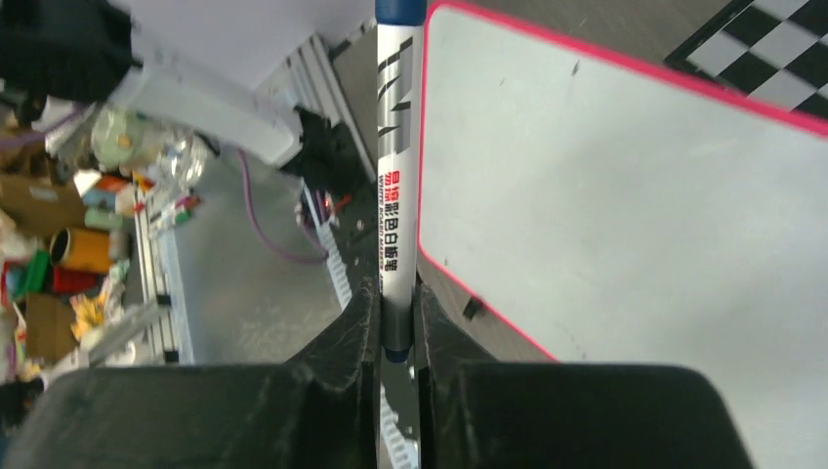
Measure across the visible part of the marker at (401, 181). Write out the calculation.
True size ≈ 1.0 cm
Edge pixels: (378, 181), (418, 181)
Size in pixels = 418 - 378 = 40 px
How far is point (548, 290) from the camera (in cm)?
39.4
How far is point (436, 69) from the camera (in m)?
0.366
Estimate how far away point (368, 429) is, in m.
0.086
